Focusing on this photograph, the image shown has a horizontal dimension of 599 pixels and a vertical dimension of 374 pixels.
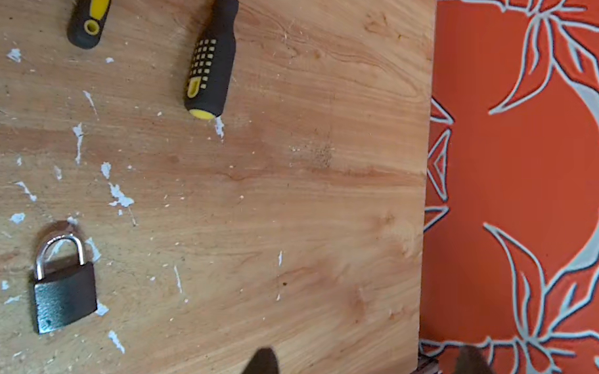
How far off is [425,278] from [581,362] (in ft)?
0.796

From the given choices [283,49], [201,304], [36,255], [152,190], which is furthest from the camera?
[283,49]

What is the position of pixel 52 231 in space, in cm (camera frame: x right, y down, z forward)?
(-14.3, 2.2, 29.5)

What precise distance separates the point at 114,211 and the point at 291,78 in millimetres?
190

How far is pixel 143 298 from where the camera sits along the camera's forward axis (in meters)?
0.343

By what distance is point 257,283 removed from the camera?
0.419 meters

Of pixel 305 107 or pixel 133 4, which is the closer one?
pixel 133 4

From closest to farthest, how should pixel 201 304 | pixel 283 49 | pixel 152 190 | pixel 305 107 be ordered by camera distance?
pixel 152 190 → pixel 201 304 → pixel 283 49 → pixel 305 107

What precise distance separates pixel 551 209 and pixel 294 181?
39.7 cm

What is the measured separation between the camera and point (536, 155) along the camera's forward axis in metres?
0.608

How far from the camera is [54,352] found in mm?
307

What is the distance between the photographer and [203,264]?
0.375m

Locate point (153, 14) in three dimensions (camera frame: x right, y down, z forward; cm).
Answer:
(-10.1, -11.6, 31.7)

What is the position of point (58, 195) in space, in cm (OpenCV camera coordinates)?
(-14.2, 0.1, 29.4)

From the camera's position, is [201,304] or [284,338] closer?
[201,304]

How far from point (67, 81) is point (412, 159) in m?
0.440

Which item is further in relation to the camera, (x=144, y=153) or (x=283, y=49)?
(x=283, y=49)

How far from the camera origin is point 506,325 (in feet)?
2.127

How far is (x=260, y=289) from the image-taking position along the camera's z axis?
1.382ft

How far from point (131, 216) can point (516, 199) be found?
531 mm

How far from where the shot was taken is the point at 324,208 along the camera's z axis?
0.478 meters

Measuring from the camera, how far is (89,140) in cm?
30.1

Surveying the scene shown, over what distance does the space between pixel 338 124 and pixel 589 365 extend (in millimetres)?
454
